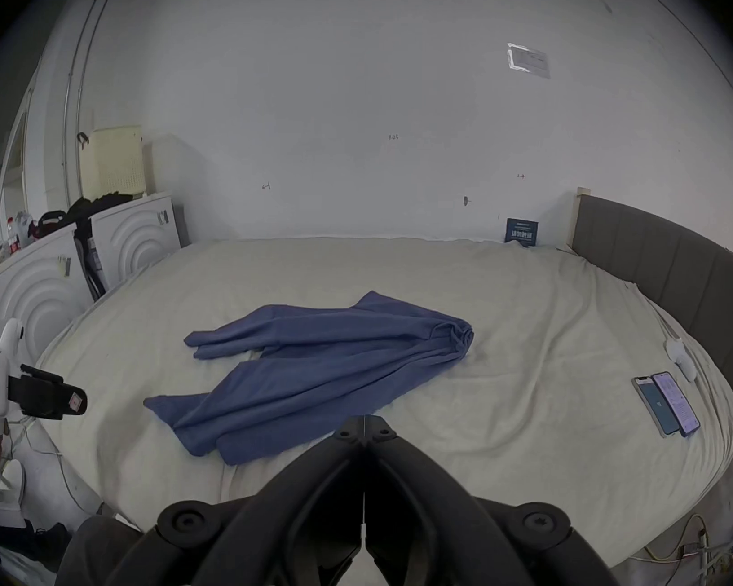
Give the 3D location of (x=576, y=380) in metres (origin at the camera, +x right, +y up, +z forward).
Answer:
(0.354, -0.139, 0.316)

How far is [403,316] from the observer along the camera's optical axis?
1.447 feet

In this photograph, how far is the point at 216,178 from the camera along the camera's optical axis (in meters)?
1.194

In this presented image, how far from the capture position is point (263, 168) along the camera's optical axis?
1.150m

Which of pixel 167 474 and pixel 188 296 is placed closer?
pixel 167 474

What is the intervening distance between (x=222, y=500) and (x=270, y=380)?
0.174m

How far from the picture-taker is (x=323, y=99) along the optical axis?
970mm

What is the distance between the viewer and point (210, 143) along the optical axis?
1.106 meters

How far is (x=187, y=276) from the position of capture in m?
0.744

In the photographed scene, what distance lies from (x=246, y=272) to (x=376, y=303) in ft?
1.495

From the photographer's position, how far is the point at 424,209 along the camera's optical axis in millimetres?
1144

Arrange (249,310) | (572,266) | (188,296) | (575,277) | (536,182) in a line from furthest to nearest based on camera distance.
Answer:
(536,182) > (572,266) > (575,277) > (188,296) > (249,310)

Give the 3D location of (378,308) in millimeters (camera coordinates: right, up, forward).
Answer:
(23, -30, 498)

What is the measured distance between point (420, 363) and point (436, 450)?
0.444 feet

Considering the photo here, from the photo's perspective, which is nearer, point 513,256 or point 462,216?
point 513,256

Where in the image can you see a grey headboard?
(681, 263)

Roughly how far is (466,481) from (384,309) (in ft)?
1.105

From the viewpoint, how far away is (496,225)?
3.665 feet
